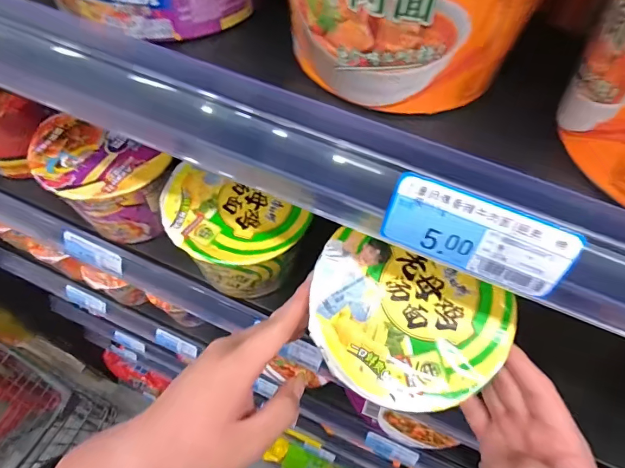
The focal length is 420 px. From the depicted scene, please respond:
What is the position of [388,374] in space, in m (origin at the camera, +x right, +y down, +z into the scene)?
(0.049, 0.091, 0.271)

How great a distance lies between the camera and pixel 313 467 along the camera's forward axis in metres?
1.02

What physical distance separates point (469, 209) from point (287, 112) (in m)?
0.10

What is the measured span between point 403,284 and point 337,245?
5.3cm

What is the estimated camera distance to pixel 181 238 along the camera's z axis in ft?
1.16

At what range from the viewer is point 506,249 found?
0.18m

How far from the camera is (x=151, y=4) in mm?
196

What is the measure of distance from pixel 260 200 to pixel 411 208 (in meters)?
0.21

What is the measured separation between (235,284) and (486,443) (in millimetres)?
250

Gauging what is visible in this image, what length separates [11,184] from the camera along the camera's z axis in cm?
59.3

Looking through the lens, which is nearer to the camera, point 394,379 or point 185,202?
point 394,379

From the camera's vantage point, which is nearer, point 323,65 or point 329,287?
point 323,65

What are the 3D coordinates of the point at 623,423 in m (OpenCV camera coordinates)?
(0.332, 0.203, 0.446)

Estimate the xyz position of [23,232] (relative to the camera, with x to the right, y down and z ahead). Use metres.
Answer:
(-0.450, -0.003, 0.661)

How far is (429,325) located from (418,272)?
0.04 m

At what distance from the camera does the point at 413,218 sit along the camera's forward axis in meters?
0.19

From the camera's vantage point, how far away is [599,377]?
470 millimetres

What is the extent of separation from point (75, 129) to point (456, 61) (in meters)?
0.38

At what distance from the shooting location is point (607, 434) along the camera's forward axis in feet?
1.49

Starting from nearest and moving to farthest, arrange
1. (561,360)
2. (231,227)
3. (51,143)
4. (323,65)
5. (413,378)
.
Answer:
(323,65) < (413,378) < (231,227) < (51,143) < (561,360)

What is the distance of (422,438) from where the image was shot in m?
0.58

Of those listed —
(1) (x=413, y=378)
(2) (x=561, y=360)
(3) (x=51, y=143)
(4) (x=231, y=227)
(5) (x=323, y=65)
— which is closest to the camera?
(5) (x=323, y=65)

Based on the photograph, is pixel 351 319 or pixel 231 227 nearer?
pixel 351 319
